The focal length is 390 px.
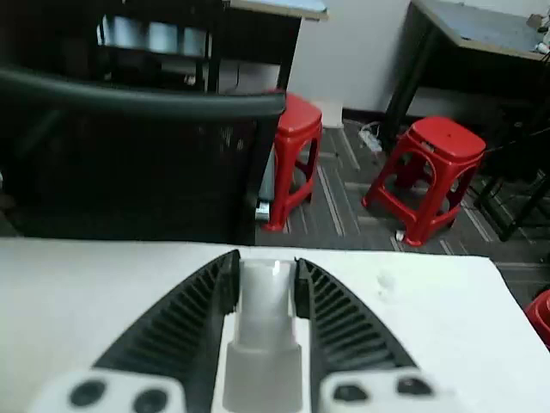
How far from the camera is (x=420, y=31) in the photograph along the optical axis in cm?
213.1

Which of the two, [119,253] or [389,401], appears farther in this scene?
[119,253]

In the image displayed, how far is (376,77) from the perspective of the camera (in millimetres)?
2275

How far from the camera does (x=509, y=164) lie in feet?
6.58

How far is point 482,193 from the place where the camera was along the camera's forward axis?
6.374 feet

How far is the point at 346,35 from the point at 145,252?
1.93 meters

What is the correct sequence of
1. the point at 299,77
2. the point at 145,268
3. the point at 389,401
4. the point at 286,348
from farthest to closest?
the point at 299,77, the point at 145,268, the point at 286,348, the point at 389,401

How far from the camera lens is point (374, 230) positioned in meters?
1.65

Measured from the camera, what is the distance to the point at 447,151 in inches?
55.82

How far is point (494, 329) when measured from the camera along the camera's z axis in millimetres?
507

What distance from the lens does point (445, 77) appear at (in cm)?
217.2

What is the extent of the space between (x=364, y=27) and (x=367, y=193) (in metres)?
0.91

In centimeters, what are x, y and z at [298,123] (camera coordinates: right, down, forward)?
(5.8, -28.2, 131.2)

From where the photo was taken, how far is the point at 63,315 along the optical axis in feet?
1.35

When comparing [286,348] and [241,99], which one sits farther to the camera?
[241,99]

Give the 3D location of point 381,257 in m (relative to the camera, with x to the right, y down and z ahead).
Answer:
(0.144, 0.073, 0.555)

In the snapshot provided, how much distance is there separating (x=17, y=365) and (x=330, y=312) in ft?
1.30

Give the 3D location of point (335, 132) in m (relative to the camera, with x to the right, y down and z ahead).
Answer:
(0.297, -0.403, 2.120)

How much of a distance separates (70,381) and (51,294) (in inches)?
16.39

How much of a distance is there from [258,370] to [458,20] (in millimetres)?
1838

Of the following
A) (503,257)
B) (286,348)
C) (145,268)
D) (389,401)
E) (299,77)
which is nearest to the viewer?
(389,401)

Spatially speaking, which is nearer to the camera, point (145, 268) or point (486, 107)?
point (145, 268)

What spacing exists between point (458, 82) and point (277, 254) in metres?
2.10
